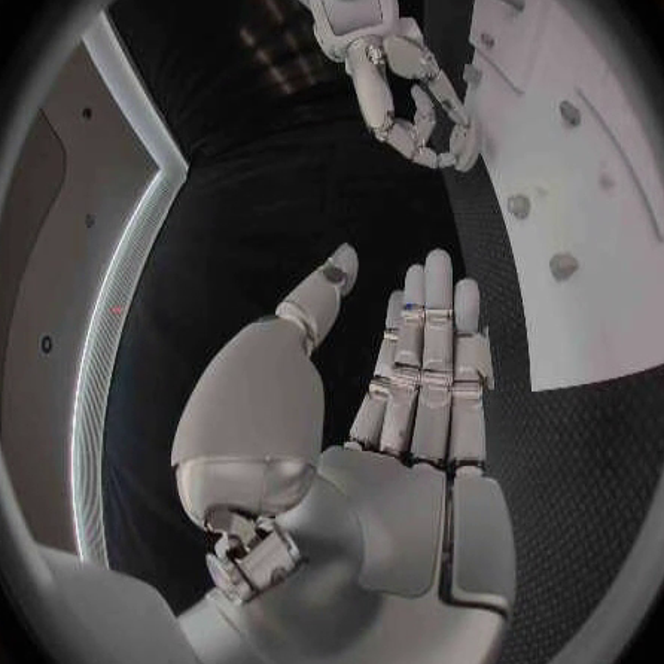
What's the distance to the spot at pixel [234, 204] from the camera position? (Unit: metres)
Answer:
1.093 m.
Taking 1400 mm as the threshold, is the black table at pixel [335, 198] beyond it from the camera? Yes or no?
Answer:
No.
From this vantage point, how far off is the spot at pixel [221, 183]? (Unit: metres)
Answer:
1.218 m.
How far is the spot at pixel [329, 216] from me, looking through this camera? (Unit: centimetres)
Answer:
92.3 cm.
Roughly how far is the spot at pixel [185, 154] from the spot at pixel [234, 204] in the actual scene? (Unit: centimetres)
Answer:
108.6 cm.
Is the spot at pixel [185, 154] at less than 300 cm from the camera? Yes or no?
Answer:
Yes.
